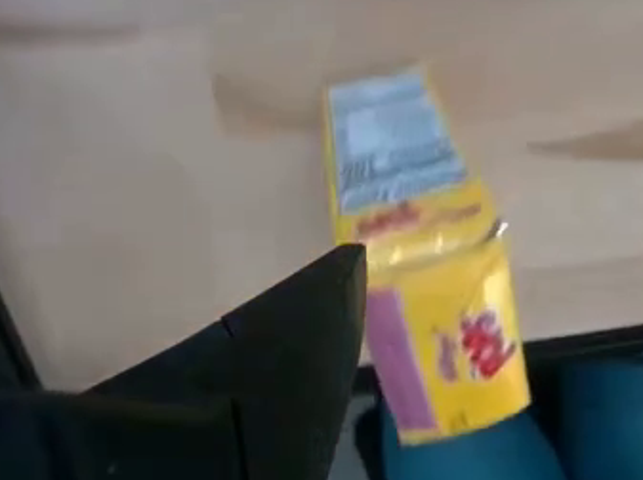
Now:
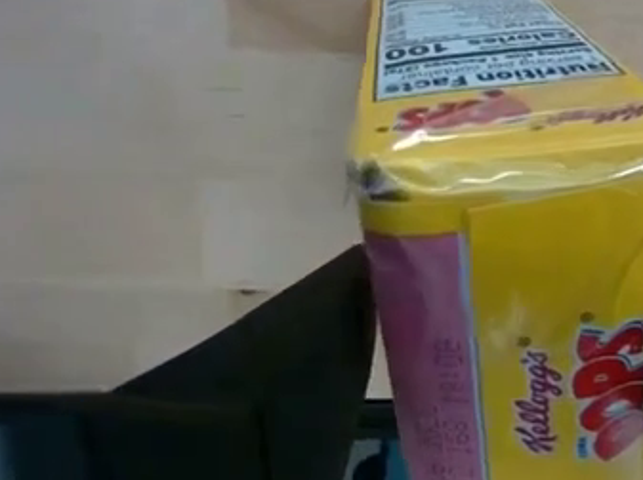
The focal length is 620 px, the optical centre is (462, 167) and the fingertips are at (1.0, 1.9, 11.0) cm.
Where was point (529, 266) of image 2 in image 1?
[426, 299]
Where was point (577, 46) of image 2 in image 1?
[447, 158]
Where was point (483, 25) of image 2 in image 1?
[395, 140]
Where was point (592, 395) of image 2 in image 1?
[473, 348]
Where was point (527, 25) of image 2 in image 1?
[420, 139]
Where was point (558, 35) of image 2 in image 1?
[436, 149]
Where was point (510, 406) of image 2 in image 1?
[433, 361]
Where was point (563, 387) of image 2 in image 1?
[457, 347]
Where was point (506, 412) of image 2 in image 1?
[432, 364]
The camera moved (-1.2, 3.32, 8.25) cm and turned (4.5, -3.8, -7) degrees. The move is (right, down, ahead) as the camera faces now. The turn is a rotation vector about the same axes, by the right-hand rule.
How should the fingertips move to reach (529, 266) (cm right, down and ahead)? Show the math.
Match in image 1: (426, 299)
Lens distortion: small
Without the rotation = (426, 299) rotated by (-4.5, 3.8, 7) degrees = (448, 347)
Shift in x = 448 - 529 = -81 px
Pixels from centre = 448 - 462 = -14 px
Depth = (focal length * move right - pixels from centre * move ahead) / shift = (620 * (-1.2) - (-14) * 8.25) / (-81) = (-744 - (-115.5)) / (-81) = -628.5 / (-81) = 7.8 cm
Right of the camera = (x - centre x) * depth / focal length = (529 - 462) * 7.8 / 620 = 0.8 cm
Down from the camera = (y - centre y) * depth / focal length = (266 - 167) * 7.8 / 620 = 1.2 cm
Offset = (right, down, depth) - fingertips = (0.8, 1.2, 7.8) - (1.0, 1.9, 11.0) = (-0.2, -0.7, -3.2) cm
Between the fingers? maybe
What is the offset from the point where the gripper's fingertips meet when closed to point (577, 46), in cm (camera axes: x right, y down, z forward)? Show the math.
Match in image 1: (447, 158)
Lens distortion: small
Without the rotation = (447, 158) rotated by (-4.5, 3.8, 7) degrees = (486, 207)
Shift in y = 207 - 46 = 161 px
Pixels from centre = 207 - 167 = 40 px
Depth = (focal length * move down - pixels from centre * move ahead) / shift = (620 * 3.32 - 40 * 8.25) / 161 = (2058.4 - 330) / 161 = 1728.4 / 161 = 10.7 cm
Right of the camera = (x - centre x) * depth / focal length = (577 - 462) * 10.7 / 620 = 2.0 cm
Down from the camera = (y - centre y) * depth / focal length = (46 - 167) * 10.7 / 620 = -2.1 cm
Offset = (right, down, depth) - fingertips = (2.0, -2.1, 10.7) - (1.0, 1.9, 11.0) = (1.0, -4.0, -0.3) cm
Between the fingers? no
